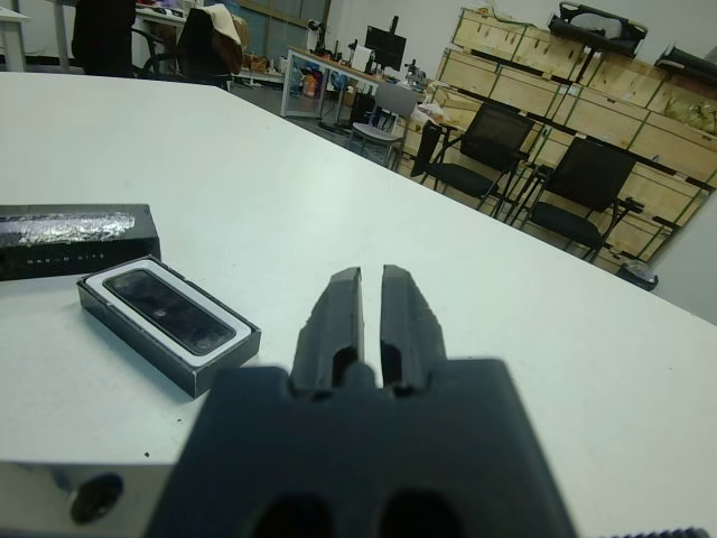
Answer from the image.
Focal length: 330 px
Estimate the camera's range to the box at (145, 349). Approx. 187 millimeters.
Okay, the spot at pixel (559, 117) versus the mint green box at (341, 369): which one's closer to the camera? No mint green box visible.
